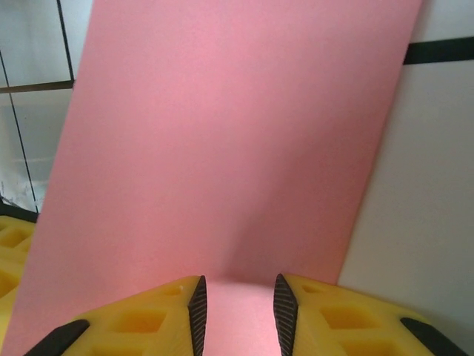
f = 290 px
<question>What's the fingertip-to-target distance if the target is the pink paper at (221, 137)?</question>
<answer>4.9 centimeters</answer>
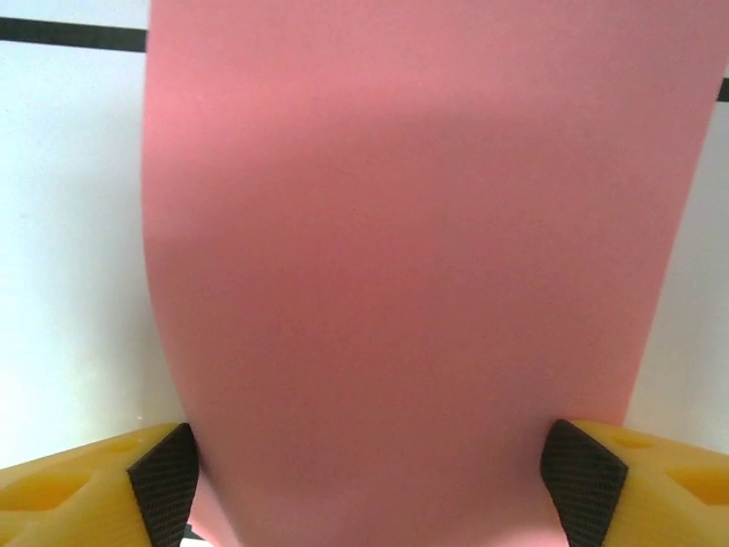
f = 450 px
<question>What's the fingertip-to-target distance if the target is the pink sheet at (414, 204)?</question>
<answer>5.0 centimeters</answer>
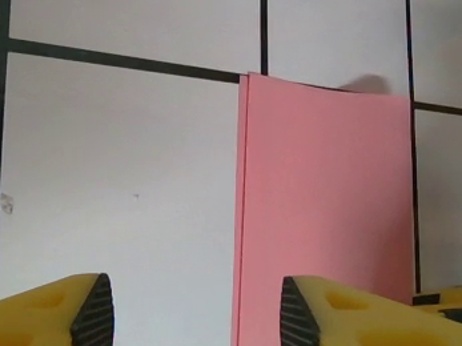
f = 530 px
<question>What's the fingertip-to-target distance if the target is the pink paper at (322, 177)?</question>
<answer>13.5 centimeters</answer>
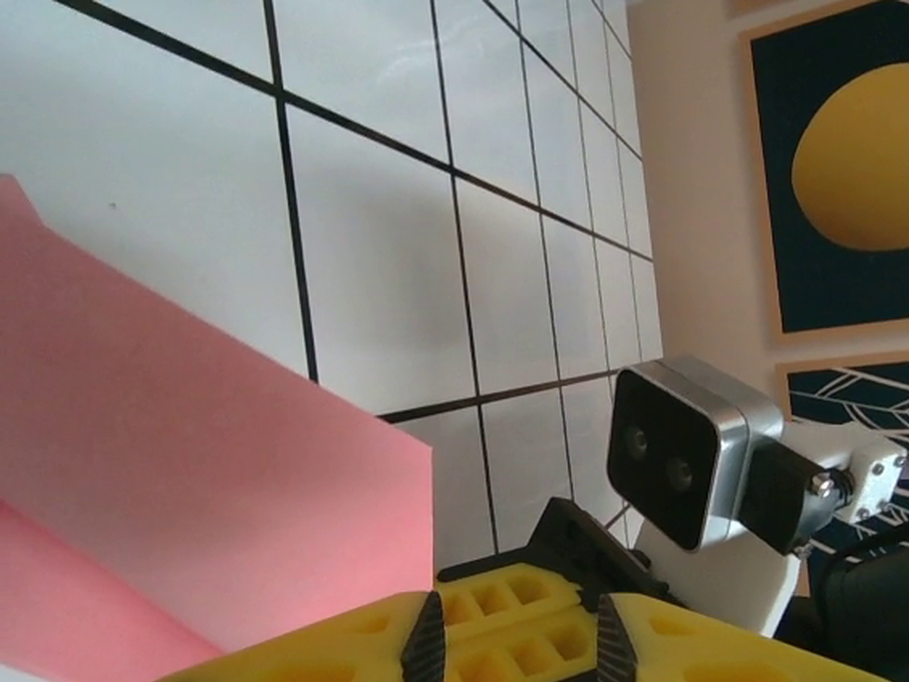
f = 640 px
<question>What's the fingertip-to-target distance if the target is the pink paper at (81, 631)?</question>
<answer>8.7 centimeters</answer>
